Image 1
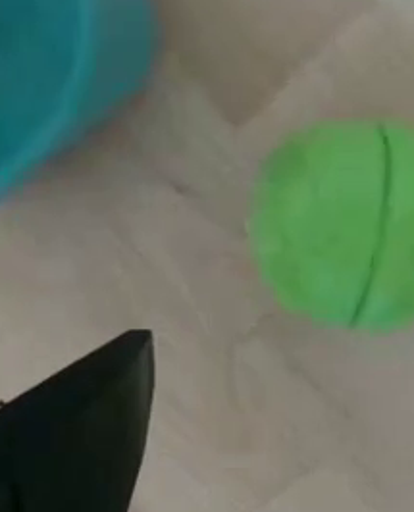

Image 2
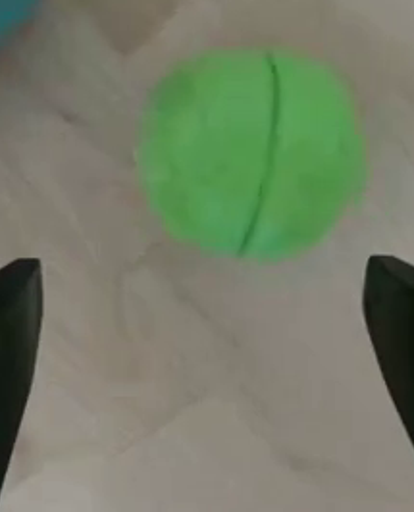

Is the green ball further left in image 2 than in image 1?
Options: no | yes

yes

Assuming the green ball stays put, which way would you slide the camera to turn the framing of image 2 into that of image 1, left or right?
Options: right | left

left

